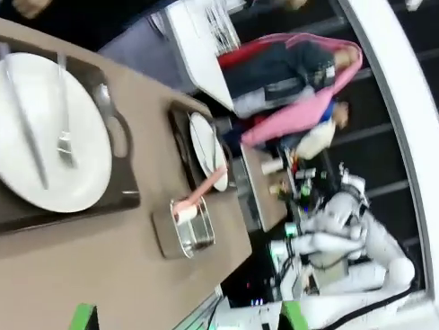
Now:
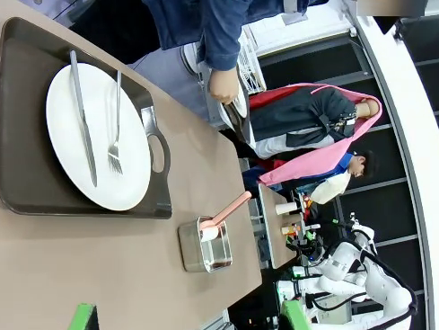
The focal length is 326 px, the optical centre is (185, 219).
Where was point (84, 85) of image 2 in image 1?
[20, 78]
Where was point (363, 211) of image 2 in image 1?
[351, 160]
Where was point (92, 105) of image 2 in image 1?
[33, 98]
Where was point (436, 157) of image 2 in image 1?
[421, 102]
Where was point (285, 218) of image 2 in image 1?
[271, 176]
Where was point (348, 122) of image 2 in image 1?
[328, 71]
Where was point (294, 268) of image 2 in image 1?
[286, 226]
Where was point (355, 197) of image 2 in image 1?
[341, 148]
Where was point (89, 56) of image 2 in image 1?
[21, 43]
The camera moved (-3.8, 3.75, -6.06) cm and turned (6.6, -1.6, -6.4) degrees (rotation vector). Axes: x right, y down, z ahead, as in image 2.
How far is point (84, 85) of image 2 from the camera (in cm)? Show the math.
Match in image 1: (20, 78)
Lens distortion: too large to triangulate
Depth ≈ 48.6 cm
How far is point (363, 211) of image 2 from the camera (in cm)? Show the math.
Match in image 1: (351, 160)
Lens distortion: too large to triangulate
Depth ≈ 436.2 cm
